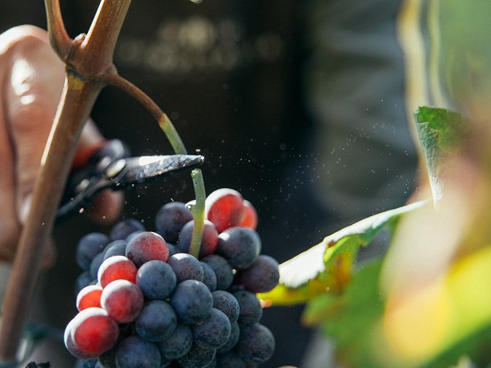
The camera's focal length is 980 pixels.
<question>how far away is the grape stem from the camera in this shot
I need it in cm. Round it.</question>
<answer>34</answer>
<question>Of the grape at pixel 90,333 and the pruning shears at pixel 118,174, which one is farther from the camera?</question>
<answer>pruning shears</answer>
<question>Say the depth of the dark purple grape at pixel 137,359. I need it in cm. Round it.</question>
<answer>32</answer>
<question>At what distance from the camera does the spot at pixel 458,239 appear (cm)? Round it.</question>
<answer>39</answer>
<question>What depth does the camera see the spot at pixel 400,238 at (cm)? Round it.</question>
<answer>39</answer>
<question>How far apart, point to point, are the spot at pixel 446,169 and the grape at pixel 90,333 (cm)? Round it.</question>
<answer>14</answer>
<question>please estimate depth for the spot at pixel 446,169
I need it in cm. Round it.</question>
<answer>35</answer>
